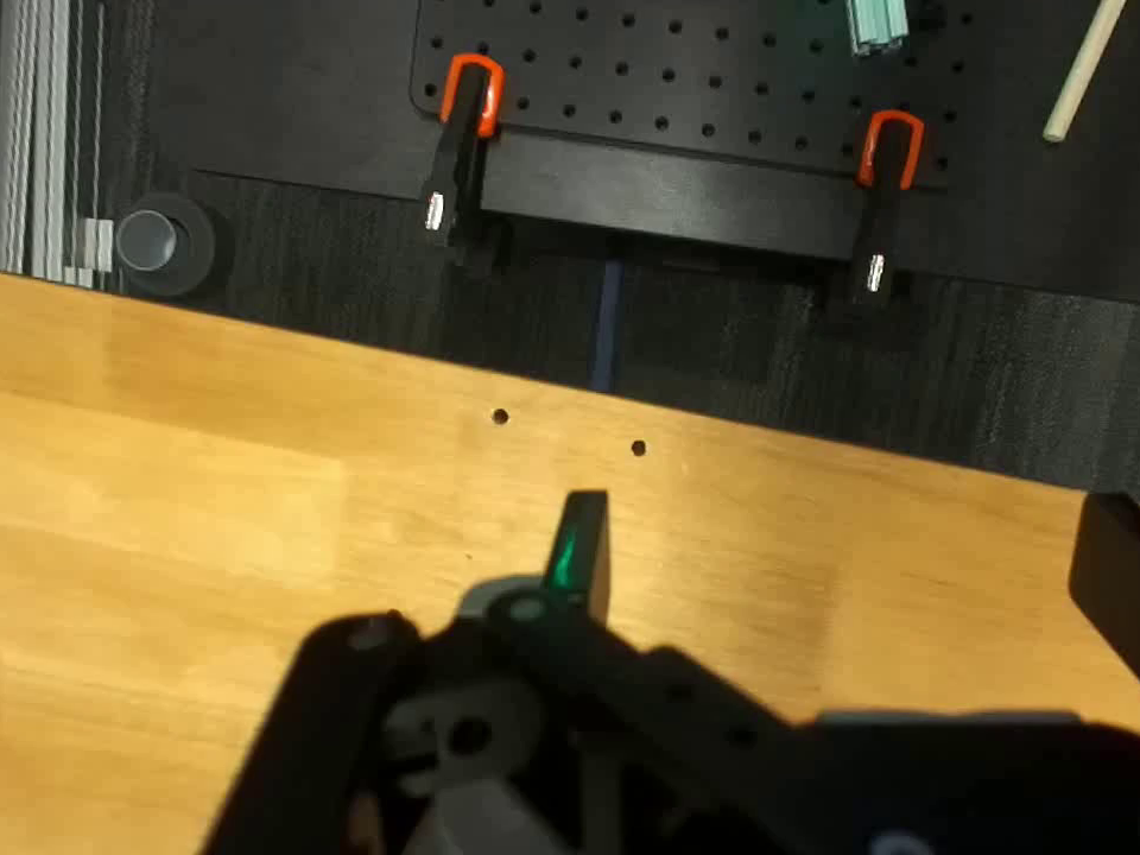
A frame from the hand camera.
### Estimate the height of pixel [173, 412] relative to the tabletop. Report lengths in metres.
Its height is 0.000 metres.

